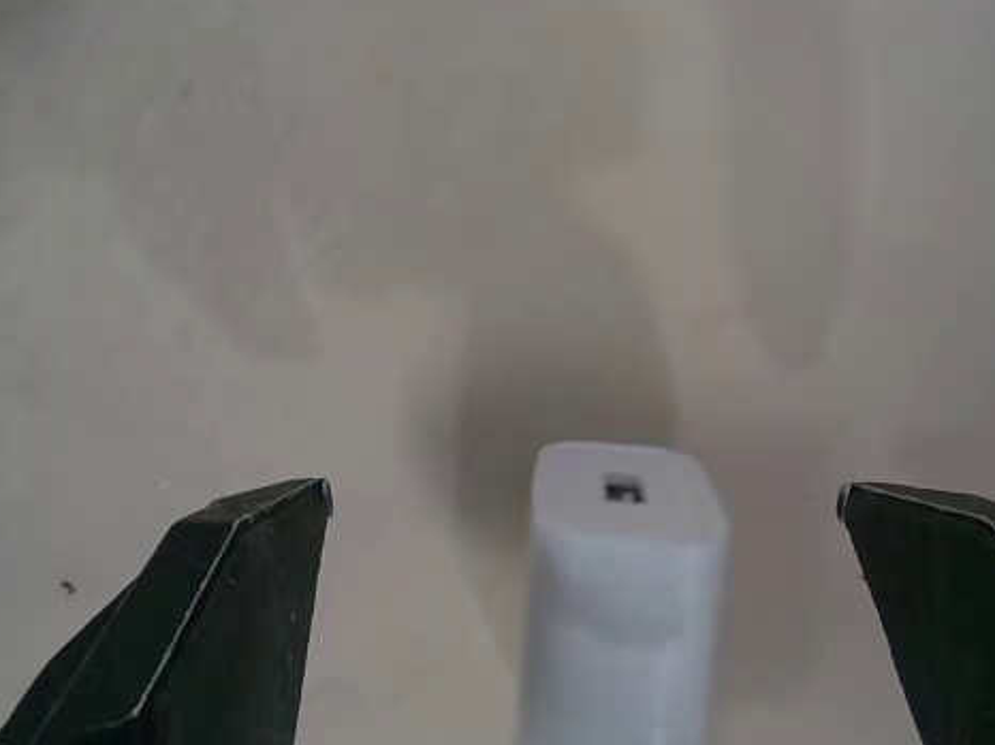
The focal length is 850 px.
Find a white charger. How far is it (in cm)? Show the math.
Position in the image: (626, 613)
Endpoints: (525, 661), (712, 673)
Span in pixels = √((712 − 525)² + (673 − 661)²) = 187 px
True span ≈ 2.3 cm
Distance = focal length × true span ÷ span in pixels = 850 × 2.3 ÷ 187 = 10.5 cm
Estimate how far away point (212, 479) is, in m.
0.13
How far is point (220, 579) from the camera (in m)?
0.07
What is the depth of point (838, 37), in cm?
11.2
